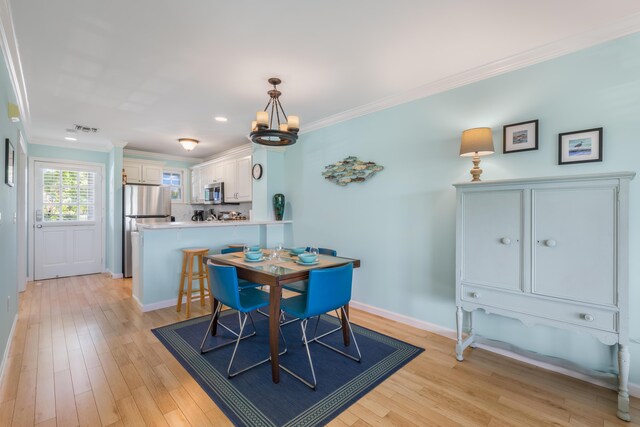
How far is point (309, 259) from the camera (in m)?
2.504
